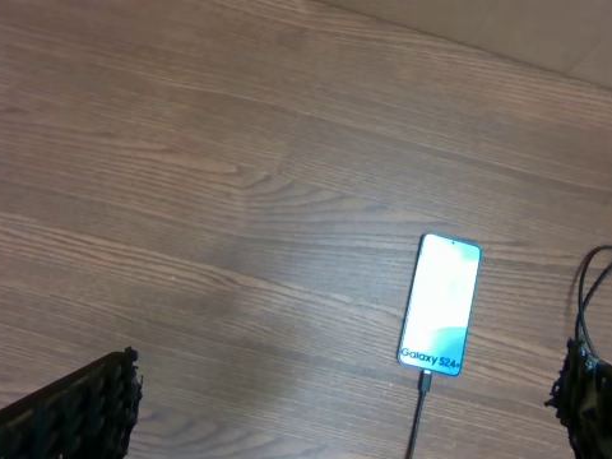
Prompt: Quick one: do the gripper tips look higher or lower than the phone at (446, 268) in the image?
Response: Lower.

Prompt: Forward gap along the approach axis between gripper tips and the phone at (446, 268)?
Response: 357 millimetres.

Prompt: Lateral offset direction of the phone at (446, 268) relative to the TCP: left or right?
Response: Right.

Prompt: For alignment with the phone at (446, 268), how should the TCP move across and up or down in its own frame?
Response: 132 millimetres to the right and 188 millimetres down.

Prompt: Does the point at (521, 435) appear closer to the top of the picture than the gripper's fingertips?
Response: No.

